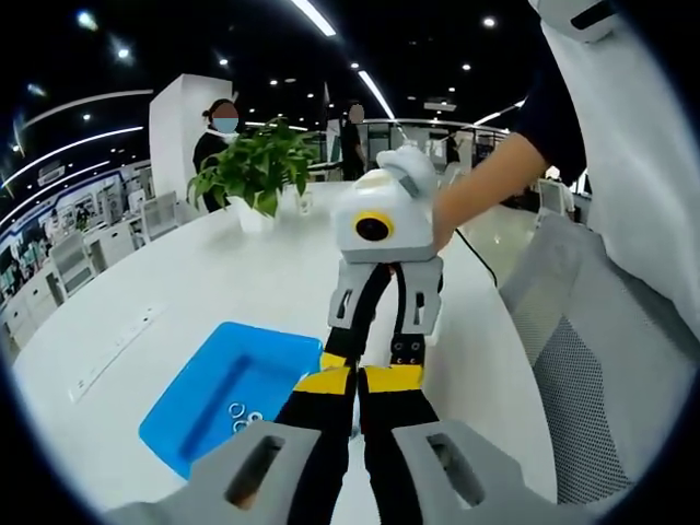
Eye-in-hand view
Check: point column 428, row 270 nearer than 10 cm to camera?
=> No.
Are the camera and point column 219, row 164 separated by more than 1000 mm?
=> No.
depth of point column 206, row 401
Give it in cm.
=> About 16.8 cm.
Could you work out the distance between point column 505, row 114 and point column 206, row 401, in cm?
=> About 682.7 cm.
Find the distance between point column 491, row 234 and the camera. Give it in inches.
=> About 119.0 in.
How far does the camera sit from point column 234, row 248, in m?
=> About 0.561 m.
